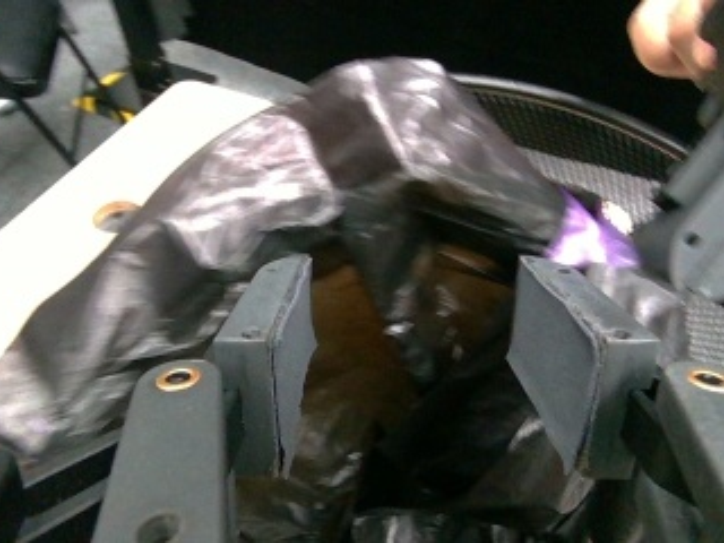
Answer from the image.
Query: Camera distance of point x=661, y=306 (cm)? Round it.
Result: 11
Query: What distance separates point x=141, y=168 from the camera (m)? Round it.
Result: 0.56
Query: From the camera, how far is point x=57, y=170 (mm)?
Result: 1454
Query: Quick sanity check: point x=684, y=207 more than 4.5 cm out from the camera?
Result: Yes
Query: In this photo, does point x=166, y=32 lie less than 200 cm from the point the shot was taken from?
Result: Yes
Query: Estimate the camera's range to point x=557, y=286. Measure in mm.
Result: 83
